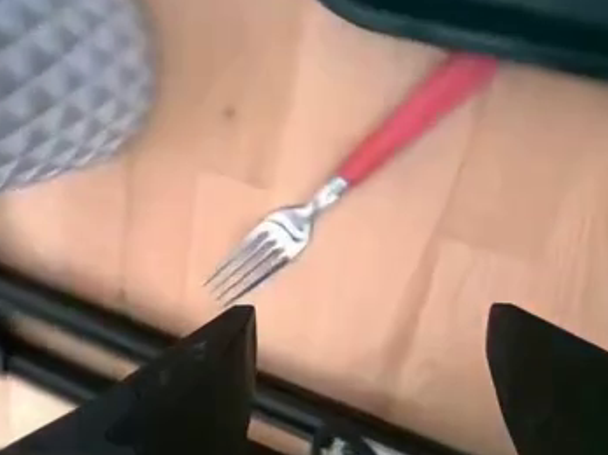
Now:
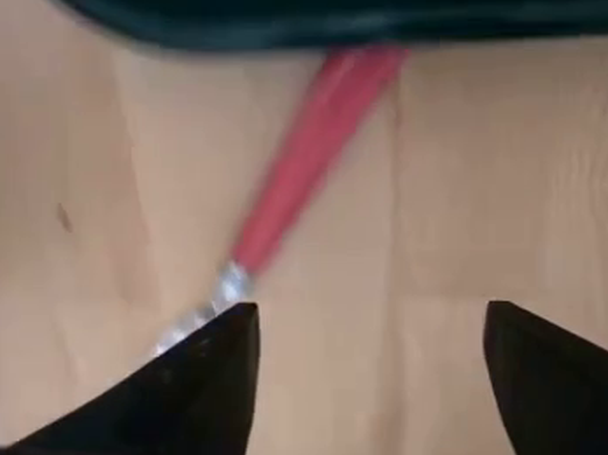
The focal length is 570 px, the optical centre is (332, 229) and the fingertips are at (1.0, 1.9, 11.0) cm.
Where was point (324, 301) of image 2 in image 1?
[387, 225]
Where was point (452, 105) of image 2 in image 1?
[521, 114]
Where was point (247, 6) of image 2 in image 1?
[412, 6]
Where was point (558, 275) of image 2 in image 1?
[557, 252]
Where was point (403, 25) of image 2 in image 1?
[513, 49]
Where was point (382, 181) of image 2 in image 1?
[458, 150]
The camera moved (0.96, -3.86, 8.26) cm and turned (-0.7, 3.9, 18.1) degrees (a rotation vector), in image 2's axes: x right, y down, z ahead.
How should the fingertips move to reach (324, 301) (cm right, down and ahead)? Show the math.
Match in image 1: (387, 225)
Lens distortion: small
With the camera's turn undone = (387, 225) rotated by (0.7, -3.9, -18.1) degrees = (344, 207)
Disparity in y = 207 - 301 = -94 px
Pixels from centre = 207 - 229 = -22 px
Depth = (focal length * move down - pixels from centre * move ahead) / disparity = (570 * (-3.86) - (-22) * 8.26) / (-94) = (-2200.2 - (-181.72)) / (-94) = -2018.48 / (-94) = 21.5 cm
Right of the camera = (x - centre x) * depth / focal length = (324 - 332) * 21.5 / 570 = -0.3 cm
Down from the camera = (y - centre y) * depth / focal length = (301 - 229) * 21.5 / 570 = 2.7 cm
Offset = (right, down, depth) - fingertips = (-0.3, 2.7, 21.5) - (1.0, 1.9, 11.0) = (-1.3, 0.8, 10.5) cm
Between the fingers? no
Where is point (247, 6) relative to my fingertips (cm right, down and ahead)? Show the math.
Match in image 1: (412, 6)
Lens distortion: small
With the camera's turn undone = (412, 6) rotated by (0.7, -3.9, -18.1) degrees = (299, -9)
Disparity in x = 299 - 247 = 52 px
Pixels from centre = 299 - 332 = -33 px
Depth = (focal length * move right - pixels from centre * move ahead) / disparity = (570 * 0.96 - (-33) * 8.26) / 52 = (547.2 - (-272.58)) / 52 = 819.78 / 52 = 15.8 cm
Right of the camera = (x - centre x) * depth / focal length = (247 - 332) * 15.8 / 570 = -2.4 cm
Down from the camera = (y - centre y) * depth / focal length = (6 - 229) * 15.8 / 570 = -6.2 cm
Offset = (right, down, depth) - fingertips = (-2.4, -6.2, 15.8) - (1.0, 1.9, 11.0) = (-3.4, -8.1, 4.8) cm
Between the fingers? no
